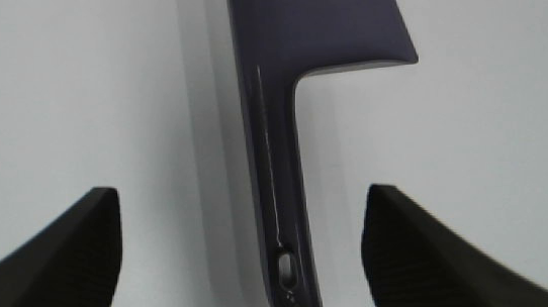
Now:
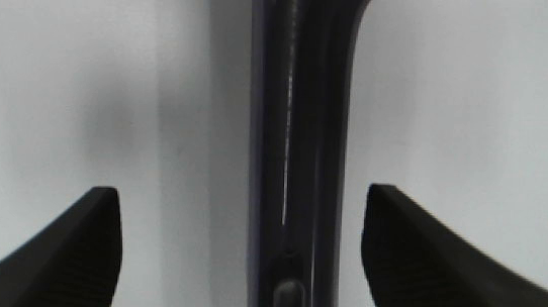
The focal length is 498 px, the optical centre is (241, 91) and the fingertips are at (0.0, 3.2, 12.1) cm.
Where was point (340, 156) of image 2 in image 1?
[301, 177]
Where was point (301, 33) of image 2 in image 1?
[267, 108]
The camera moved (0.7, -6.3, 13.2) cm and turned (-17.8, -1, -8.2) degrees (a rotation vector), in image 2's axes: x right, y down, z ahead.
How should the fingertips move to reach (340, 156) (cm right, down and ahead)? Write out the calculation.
Same point in image 1: (301, 177)
Lens distortion: small
Corrected for the turn = (301, 177) rotated by (17.8, 1, 8.2) degrees = (308, 30)
Parallax in y = 30 − 156 = -126 px
Pixels from centre = 30 − 91 = -61 px
Depth = (focal length × move down − pixels from centre × move ahead) / parallax = (498 × (-6.3) − (-61) × 13.2) / (-126) = (-3137.4 − (-805.2)) / (-126) = -2332.2 / (-126) = 18.5 cm
Right of the camera = (x − centre x) × depth / focal length = (340 − 241) × 18.5 / 498 = 3.7 cm
Down from the camera = (y − centre y) × depth / focal length = (156 − 91) × 18.5 / 498 = 2.4 cm
From the fingertips = (right, down, depth) − fingertips = (3.7, 2.4, 18.5) − (0.0, 3.2, 12.1) = (3.7, -0.8, 6.4) cm
Is that point where the fingertips would close? no
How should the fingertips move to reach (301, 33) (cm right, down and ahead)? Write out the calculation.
Same point in image 1: (267, 108)
Lens distortion: small
Corrected for the turn = (267, 108) rotated by (17.8, 1, 8.2) degrees = (286, -45)
Parallax in y = -45 − 33 = -78 px
Pixels from centre = -45 − 91 = -136 px
Depth = (focal length × move down − pixels from centre × move ahead) / parallax = (498 × (-6.3) − (-136) × 13.2) / (-78) = (-3137.4 − (-1795.2)) / (-78) = -1342.2 / (-78) = 17.2 cm
Right of the camera = (x − centre x) × depth / focal length = (301 − 241) × 17.2 / 498 = 2.1 cm
Down from the camera = (y − centre y) × depth / focal length = (33 − 91) × 17.2 / 498 = -2.0 cm
From the fingertips = (right, down, depth) − fingertips = (2.1, -2.0, 17.2) − (0.0, 3.2, 12.1) = (2.1, -5.2, 5.1) cm
Is that point where the fingertips would close? no
